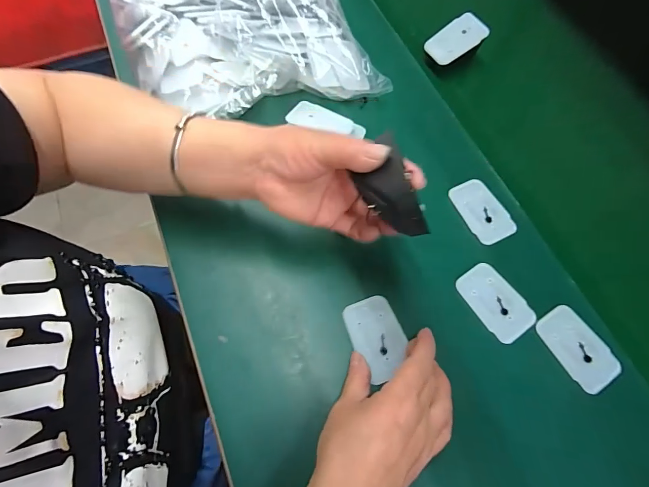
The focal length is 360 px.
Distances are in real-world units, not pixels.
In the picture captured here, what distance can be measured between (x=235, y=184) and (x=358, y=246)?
0.143 metres

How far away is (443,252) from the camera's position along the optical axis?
1.155ft

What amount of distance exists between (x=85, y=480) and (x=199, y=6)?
0.447 m

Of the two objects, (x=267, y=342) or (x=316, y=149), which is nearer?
(x=316, y=149)

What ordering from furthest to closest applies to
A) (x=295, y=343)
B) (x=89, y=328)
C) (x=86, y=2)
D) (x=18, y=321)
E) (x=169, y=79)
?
(x=86, y=2) > (x=169, y=79) > (x=295, y=343) > (x=89, y=328) > (x=18, y=321)

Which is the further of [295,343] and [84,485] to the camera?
[295,343]

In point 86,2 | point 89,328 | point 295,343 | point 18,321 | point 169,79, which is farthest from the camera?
point 86,2

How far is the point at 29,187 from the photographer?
9.70 inches

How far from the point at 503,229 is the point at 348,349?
7.83 inches

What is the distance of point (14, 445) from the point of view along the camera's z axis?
6.91 inches

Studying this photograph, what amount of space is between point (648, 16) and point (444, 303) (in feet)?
2.044

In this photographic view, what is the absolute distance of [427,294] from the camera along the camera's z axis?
344mm

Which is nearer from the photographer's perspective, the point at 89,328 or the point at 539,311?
the point at 89,328

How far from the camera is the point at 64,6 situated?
84.3cm

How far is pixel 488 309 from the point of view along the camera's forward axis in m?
0.331

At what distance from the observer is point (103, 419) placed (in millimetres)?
223

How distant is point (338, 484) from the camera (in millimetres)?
218

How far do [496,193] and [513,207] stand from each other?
0.075 ft

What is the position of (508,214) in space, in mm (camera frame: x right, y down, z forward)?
(188, -30, 367)

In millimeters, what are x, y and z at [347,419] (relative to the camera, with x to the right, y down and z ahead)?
(16, 120, 244)

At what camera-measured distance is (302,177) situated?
257 millimetres

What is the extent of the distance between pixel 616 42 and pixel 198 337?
78.4 cm

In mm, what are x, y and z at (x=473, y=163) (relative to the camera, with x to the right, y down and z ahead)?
(161, -87, 390)
